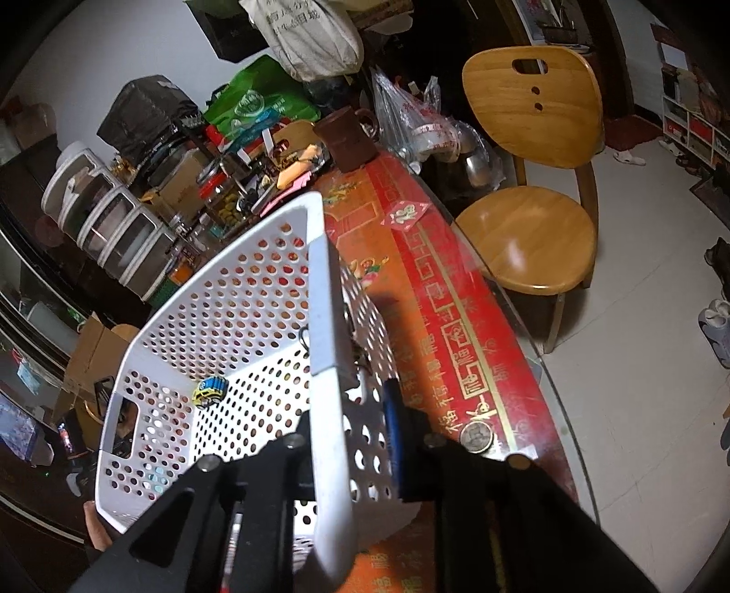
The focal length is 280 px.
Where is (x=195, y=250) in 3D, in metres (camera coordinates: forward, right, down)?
(0.759, -0.526, -0.200)

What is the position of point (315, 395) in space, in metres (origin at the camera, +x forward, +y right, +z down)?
(0.088, -0.015, 0.027)

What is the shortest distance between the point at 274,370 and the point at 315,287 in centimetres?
18.5

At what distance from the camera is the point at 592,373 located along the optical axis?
684mm

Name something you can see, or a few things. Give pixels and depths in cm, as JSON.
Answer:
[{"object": "white perforated basket", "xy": [326, 319], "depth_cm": 10.5}, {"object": "wooden chair", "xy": [534, 196], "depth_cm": 70.4}]

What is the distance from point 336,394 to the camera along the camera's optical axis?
0.086 m

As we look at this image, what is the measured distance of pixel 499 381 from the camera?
17.5 cm

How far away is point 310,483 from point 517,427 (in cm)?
14.3

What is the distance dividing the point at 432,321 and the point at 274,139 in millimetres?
1172

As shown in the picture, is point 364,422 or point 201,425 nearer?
point 364,422

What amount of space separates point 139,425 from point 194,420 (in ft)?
0.260

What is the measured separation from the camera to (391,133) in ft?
2.458

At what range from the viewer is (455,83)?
0.717 meters

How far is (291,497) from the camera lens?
61 mm

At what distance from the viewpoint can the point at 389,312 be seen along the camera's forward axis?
0.858 feet

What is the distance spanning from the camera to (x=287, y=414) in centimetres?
23.7

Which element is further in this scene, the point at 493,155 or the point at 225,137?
the point at 225,137

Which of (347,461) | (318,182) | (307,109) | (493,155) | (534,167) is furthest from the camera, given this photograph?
(534,167)
